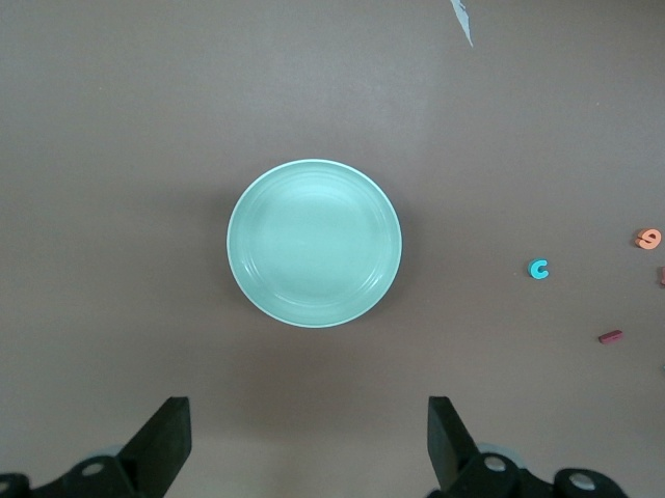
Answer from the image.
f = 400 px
the green plate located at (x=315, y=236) offset from the gripper tips along pointing direction (centimeters): 31.4
